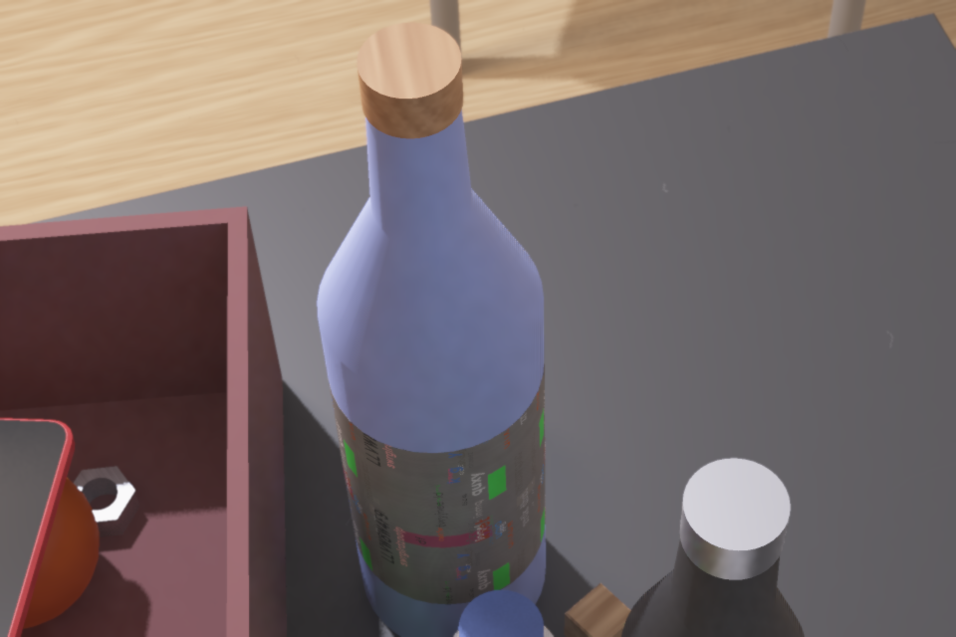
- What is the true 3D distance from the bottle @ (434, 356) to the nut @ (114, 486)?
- Approx. 246 mm.
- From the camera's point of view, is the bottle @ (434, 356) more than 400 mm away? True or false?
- True.
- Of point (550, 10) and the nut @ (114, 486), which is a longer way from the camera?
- Point (550, 10).
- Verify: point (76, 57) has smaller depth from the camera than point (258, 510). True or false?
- False.
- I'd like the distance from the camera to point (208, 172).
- Approx. 1825 mm.
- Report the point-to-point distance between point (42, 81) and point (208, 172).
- Approx. 219 mm.
